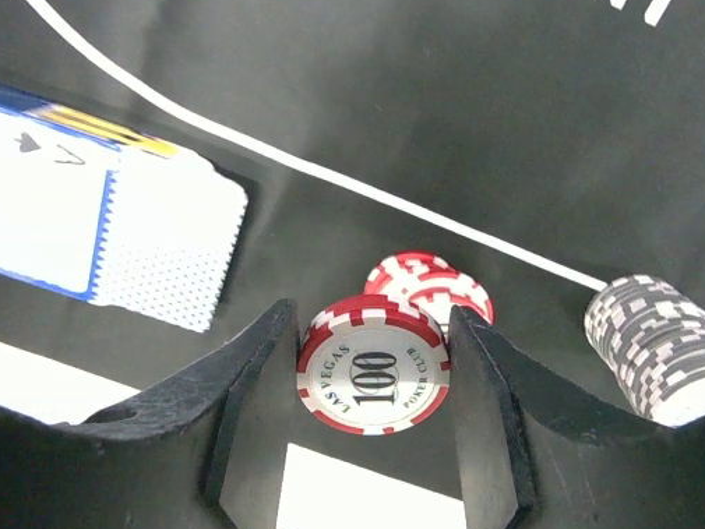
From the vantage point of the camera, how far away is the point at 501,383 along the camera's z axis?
0.291 ft

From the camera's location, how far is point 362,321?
132 millimetres

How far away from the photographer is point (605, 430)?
0.063 m

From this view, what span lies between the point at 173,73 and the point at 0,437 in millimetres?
183

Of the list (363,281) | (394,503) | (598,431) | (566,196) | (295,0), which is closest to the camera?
(598,431)

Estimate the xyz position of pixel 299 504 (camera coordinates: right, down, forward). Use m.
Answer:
(-0.026, 0.121, 0.282)

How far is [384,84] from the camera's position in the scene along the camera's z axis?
0.193 metres

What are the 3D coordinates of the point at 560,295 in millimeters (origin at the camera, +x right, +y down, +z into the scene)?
(86, 13, 221)

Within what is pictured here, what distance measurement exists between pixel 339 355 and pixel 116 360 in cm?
15.7

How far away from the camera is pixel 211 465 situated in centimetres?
7.3

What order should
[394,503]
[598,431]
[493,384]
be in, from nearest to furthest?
[598,431]
[493,384]
[394,503]

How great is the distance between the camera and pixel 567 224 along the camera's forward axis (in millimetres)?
209

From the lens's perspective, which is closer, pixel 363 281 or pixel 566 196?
pixel 566 196

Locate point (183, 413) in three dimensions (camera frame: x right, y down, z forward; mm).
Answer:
(-22, 20, 75)

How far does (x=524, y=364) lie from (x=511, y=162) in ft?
0.396

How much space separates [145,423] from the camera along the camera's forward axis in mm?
69

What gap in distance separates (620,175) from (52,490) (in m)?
0.205

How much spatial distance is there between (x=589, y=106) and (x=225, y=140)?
0.134 meters

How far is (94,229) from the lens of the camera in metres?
0.204

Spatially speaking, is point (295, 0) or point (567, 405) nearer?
point (567, 405)

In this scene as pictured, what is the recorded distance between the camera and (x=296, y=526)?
289mm

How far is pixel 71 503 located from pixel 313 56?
17.1 centimetres

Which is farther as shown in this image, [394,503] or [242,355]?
[394,503]
